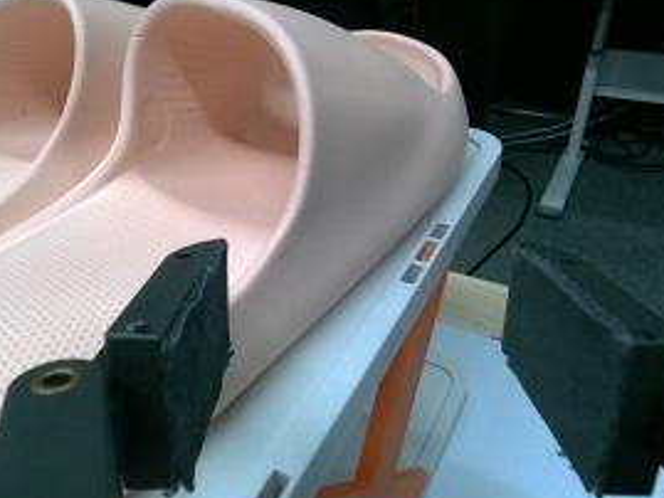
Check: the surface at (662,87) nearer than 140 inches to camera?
yes
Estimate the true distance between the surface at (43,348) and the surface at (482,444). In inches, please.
10.7 inches
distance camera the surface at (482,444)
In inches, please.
12.6 inches
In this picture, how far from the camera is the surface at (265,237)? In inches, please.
6.4 inches
